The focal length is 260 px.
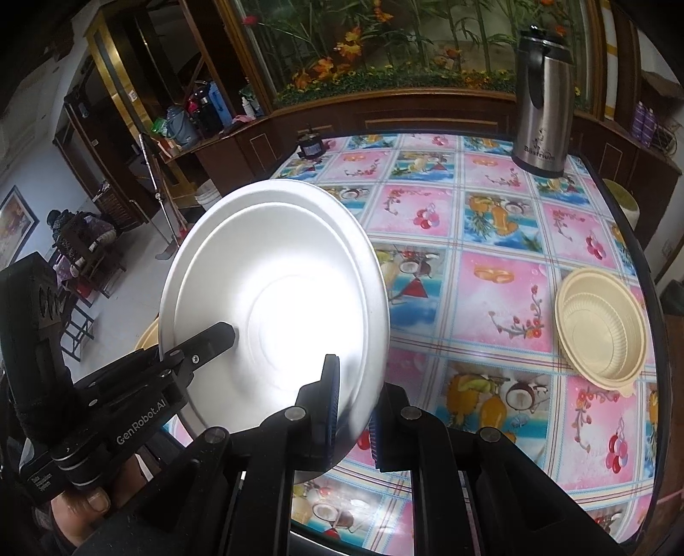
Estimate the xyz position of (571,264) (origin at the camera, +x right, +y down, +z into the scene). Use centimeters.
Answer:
(31.2, -4.2, 26.9)

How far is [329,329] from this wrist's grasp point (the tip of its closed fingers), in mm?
26

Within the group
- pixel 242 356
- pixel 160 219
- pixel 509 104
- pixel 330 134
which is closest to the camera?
pixel 242 356

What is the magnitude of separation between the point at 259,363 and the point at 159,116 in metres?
2.264

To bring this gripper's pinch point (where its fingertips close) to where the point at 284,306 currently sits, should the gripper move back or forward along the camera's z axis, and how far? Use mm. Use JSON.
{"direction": "forward", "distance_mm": 31}

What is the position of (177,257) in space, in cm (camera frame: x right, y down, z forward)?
(-11.0, -2.4, 14.1)

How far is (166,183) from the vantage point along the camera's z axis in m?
1.793

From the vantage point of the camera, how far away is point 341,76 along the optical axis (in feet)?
3.283

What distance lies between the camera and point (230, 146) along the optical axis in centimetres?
130.6

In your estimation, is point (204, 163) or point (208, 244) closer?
point (208, 244)

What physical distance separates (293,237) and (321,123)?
1419 millimetres

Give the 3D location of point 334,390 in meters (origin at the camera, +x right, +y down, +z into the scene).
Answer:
(-0.005, 0.036, 0.095)

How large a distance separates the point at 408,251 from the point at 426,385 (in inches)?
7.15

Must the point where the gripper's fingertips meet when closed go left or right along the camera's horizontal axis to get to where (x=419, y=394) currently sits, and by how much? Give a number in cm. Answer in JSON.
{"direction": "right", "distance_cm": 6.8}

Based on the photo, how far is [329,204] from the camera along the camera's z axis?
0.103m

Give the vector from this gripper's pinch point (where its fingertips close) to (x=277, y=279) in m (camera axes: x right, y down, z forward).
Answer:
(-0.046, -0.046, 0.033)

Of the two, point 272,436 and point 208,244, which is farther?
point 208,244

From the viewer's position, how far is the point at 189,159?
1.669 m

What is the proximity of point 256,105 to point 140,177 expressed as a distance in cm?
287.8

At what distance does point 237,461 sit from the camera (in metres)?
0.064

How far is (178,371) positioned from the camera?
112 millimetres

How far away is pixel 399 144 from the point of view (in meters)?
0.545

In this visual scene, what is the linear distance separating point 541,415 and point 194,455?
0.282 m

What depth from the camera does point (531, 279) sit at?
0.910 ft

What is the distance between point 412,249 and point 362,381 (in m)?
0.286

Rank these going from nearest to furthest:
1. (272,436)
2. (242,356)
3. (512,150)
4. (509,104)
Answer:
1. (272,436)
2. (242,356)
3. (512,150)
4. (509,104)

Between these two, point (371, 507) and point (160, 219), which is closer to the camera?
point (371, 507)
